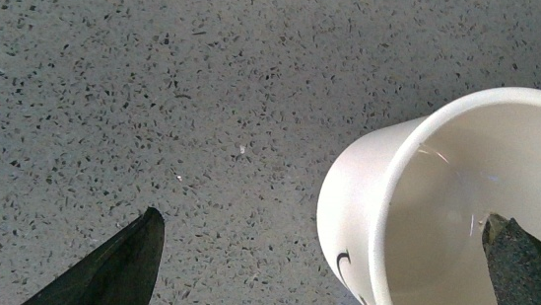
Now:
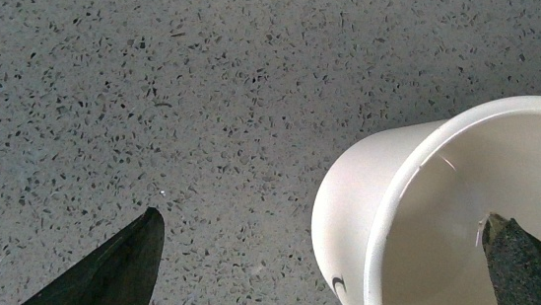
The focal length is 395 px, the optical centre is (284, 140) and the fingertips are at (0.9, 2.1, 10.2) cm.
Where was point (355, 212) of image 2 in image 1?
[358, 195]
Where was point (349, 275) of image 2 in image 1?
[354, 255]
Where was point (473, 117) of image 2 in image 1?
[464, 105]
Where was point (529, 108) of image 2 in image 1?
[516, 97]
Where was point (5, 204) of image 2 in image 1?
[33, 183]
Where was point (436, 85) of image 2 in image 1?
[434, 88]
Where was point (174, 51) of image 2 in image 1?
[195, 48]
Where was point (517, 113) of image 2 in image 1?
[505, 102]
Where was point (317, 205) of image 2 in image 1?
[322, 195]
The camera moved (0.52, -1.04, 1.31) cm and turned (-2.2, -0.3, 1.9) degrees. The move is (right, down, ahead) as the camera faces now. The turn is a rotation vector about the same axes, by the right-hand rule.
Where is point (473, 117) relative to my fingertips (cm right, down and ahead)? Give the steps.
Match in image 1: (464, 105)
Lens distortion: small
With the camera's turn undone = (464, 105) rotated by (2.2, 0.3, -1.9) degrees = (466, 84)
Parallax in y = 84 − 117 = -33 px
Pixels from centre = 84 − 140 = -56 px
Depth = (focal length × move down − pixels from centre × move ahead) ÷ parallax = (395 × (-1.04) − (-56) × 1.31) ÷ (-33) = (-410.8 − (-73.36)) ÷ (-33) = -337.44 ÷ (-33) = 10.2 cm
Right of the camera = (x − centre x) × depth ÷ focal length = (473 − 284) × 10.2 ÷ 395 = 4.9 cm
Down from the camera = (y − centre y) × depth ÷ focal length = (117 − 140) × 10.2 ÷ 395 = -0.6 cm
Offset = (right, down, depth) − fingertips = (4.9, -0.6, 10.2) − (0.9, 2.1, 10.2) = (4.0, -2.7, 0.0) cm
Would the fingertips close on that exact spot? no
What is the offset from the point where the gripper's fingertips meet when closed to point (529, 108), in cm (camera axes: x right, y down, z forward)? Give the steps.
Match in image 1: (516, 97)
Lens distortion: small
With the camera's turn undone = (516, 97) rotated by (2.2, 0.3, -1.9) degrees = (518, 74)
Parallax in y = 74 − 108 = -34 px
Pixels from centre = 74 − 140 = -66 px
Depth = (focal length × move down − pixels from centre × move ahead) ÷ parallax = (395 × (-1.04) − (-66) × 1.31) ÷ (-34) = (-410.8 − (-86.46)) ÷ (-34) = -324.34 ÷ (-34) = 9.5 cm
Right of the camera = (x − centre x) × depth ÷ focal length = (529 − 284) × 9.5 ÷ 395 = 5.9 cm
Down from the camera = (y − centre y) × depth ÷ focal length = (108 − 140) × 9.5 ÷ 395 = -0.8 cm
Offset = (right, down, depth) − fingertips = (5.9, -0.8, 9.5) − (0.9, 2.1, 10.2) = (5.0, -2.9, -0.7) cm
Would the fingertips close on that exact spot? no
